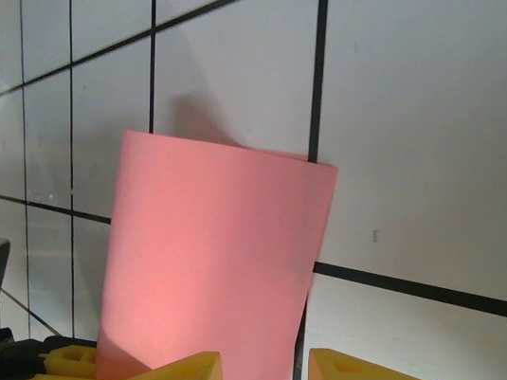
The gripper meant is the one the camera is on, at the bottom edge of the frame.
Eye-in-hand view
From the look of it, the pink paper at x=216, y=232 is 5.6 in from the camera.
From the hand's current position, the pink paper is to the left.
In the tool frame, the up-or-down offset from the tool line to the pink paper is 0.4 in up.
